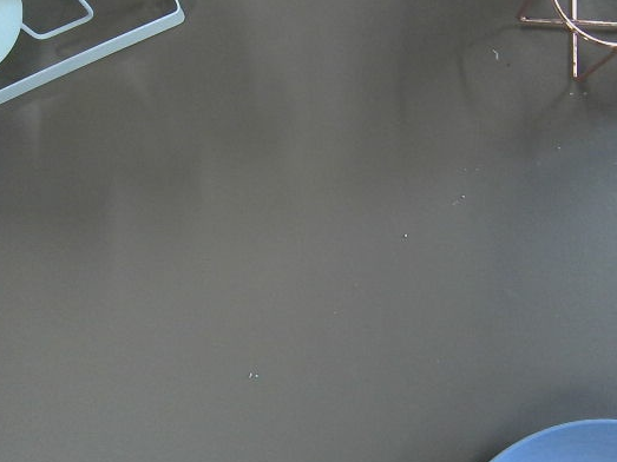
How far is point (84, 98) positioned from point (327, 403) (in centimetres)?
27.4

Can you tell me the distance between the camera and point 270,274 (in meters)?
0.380

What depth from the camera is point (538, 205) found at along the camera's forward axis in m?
0.383

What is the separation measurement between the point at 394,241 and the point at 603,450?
0.643ft

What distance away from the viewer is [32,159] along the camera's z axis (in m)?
0.393

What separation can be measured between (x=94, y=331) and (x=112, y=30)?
0.703ft

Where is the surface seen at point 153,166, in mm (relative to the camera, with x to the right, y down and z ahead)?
(-108, -45, 390)

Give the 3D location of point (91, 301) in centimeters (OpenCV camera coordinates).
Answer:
(-14.9, 4.8, 38.0)

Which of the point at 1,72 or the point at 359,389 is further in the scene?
the point at 1,72

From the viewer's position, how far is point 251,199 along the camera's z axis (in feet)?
1.268

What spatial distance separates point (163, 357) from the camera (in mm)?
375

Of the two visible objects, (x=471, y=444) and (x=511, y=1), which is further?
(x=511, y=1)

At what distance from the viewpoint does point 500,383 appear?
369 mm

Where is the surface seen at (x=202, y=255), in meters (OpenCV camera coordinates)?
(-0.073, 0.017, 0.383)

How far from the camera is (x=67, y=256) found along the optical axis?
384mm

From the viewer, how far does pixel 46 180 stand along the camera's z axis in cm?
39.1

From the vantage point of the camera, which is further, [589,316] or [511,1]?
[511,1]

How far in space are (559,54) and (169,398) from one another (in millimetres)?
367

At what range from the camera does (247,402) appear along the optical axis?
14.58 inches

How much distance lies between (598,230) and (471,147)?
0.349 feet

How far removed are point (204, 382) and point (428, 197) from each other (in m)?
0.201
